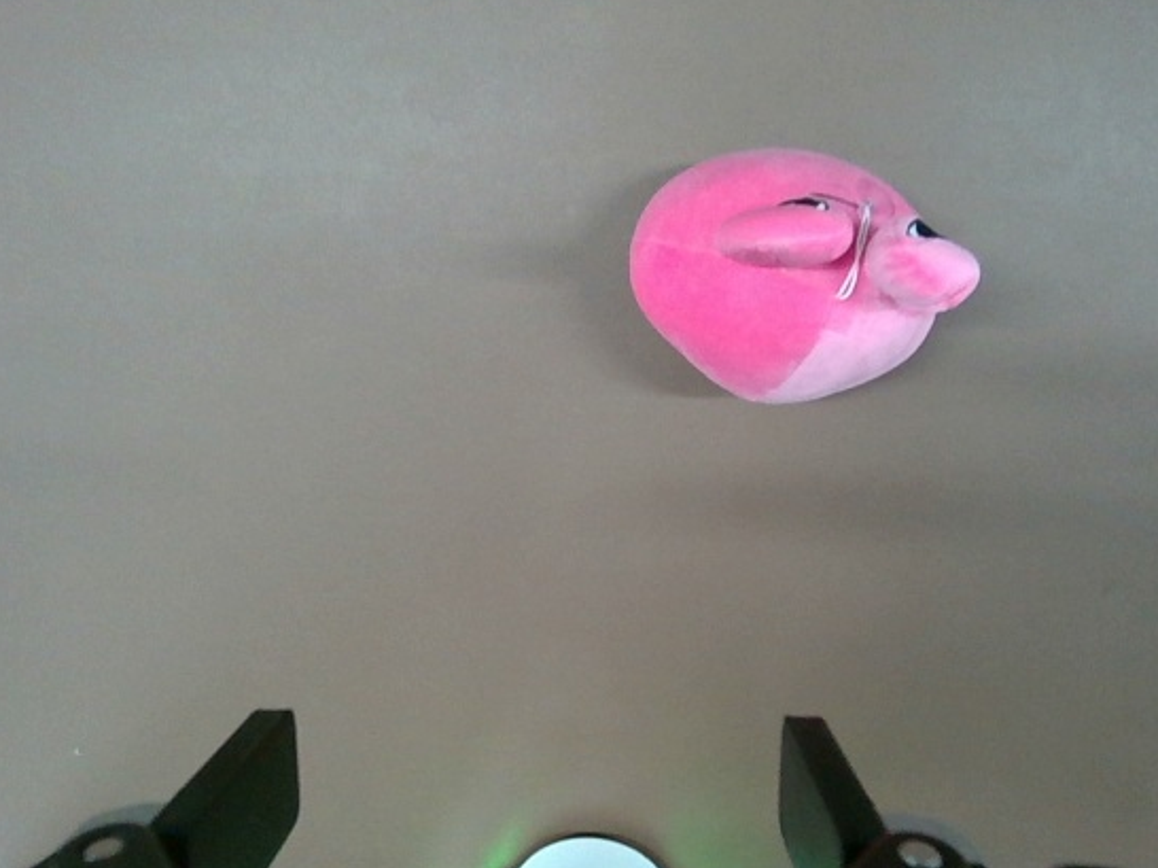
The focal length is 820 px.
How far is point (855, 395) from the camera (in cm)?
58.2
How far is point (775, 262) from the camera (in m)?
0.41
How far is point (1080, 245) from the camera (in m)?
0.54
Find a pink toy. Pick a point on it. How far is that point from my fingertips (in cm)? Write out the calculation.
Where the fingertips would meet: pixel (539, 767), depth ≈ 16.4 cm
Pink toy: pixel (785, 268), depth ≈ 41.7 cm
Forward = object depth − fingertip depth = 41.7 − 16.4 = 25.3 cm
Right of the fingertips ≈ 10.9 cm
Down from the fingertips ≈ -15.8 cm
Straight-line distance = √(forward² + right² + down²) = √(25.3² + 10.9² + (-15.8)²) = 31.8 cm
